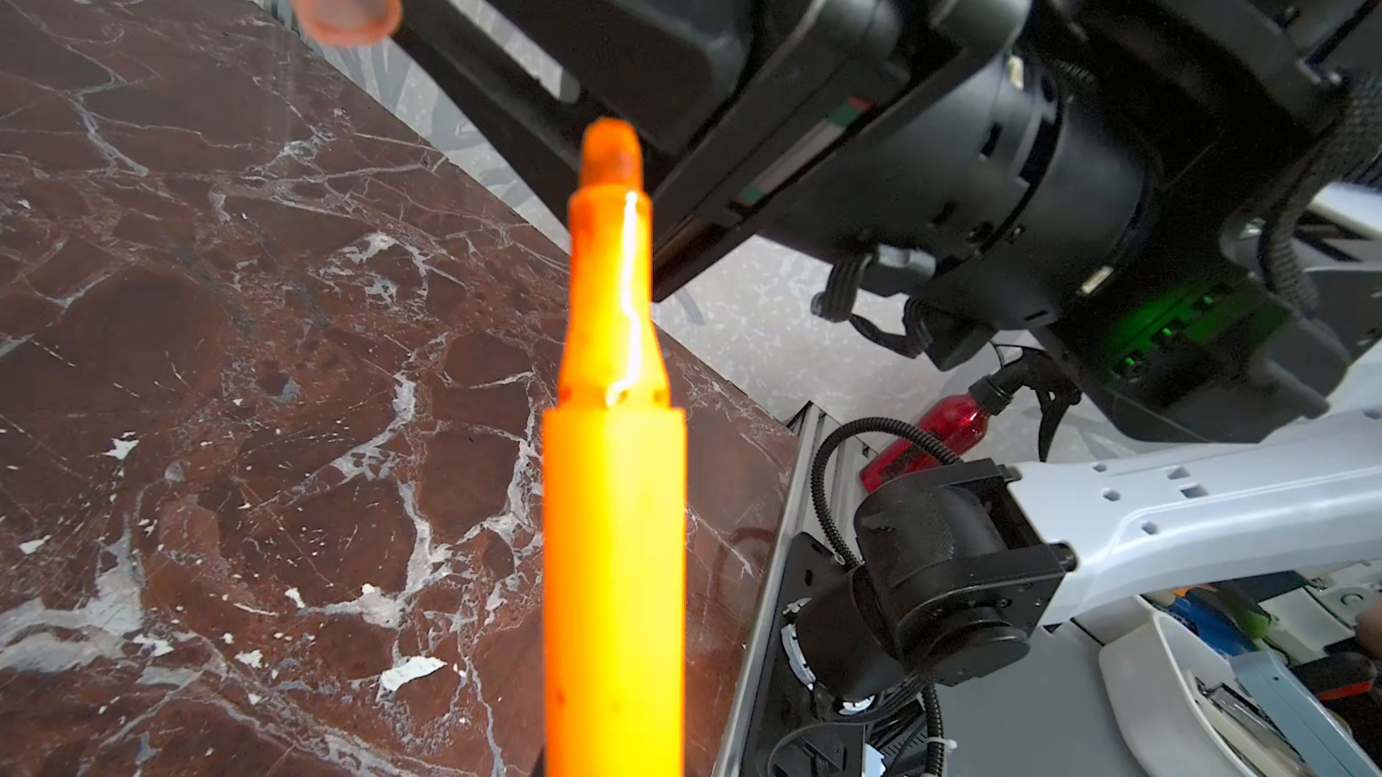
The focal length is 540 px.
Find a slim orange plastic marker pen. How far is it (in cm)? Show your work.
Location: (590, 525)
Endpoints: (544, 532), (685, 532)
Apparent size = 685 − 544 = 141 px
Physical size ≈ 1.4 cm
Depth = focal length × physical size ÷ apparent size = 540 × 1.4 ÷ 141 = 5.4 cm
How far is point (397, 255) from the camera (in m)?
0.413
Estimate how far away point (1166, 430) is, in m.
0.153
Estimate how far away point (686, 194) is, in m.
0.103
